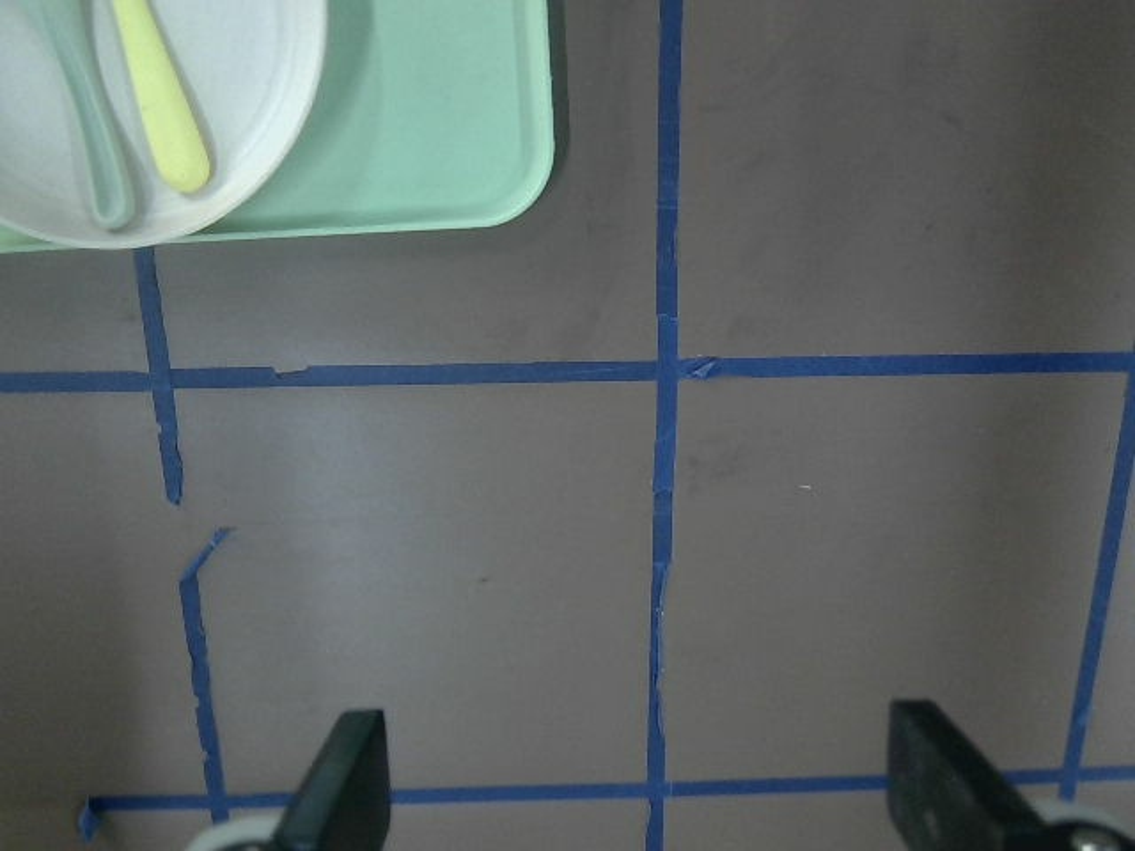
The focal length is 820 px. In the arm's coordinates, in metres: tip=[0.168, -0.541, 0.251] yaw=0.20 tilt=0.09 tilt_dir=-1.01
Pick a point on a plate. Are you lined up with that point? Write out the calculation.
Plate: pixel (250, 54)
Going straight down, the gripper lands at: (583, 451)
Offset right in the picture ≈ -0.139 m
Offset up in the picture ≈ 0.183 m
Picture right, in the arm's axes = (cos(yaw), sin(yaw)) = (cos(0.20), sin(0.20)) = (0.980, 0.199)
Picture up, in the arm's axes = (-sin(yaw), cos(yaw)) = (-0.199, 0.980)
Move = offset right × picture right + offset up × picture up = -0.139 × (0.980, 0.199) + 0.183 × (-0.199, 0.980) = (-0.173, 0.152) m
Goal = tip + move = (0.168, -0.541) + (-0.173, 0.152) = (-0.005, -0.389) m
Length of the move = √((-0.173)² + 0.152²) = 0.230 m
Lined up (within 0.02 m)? 0.230 ≥ 0.02, so no
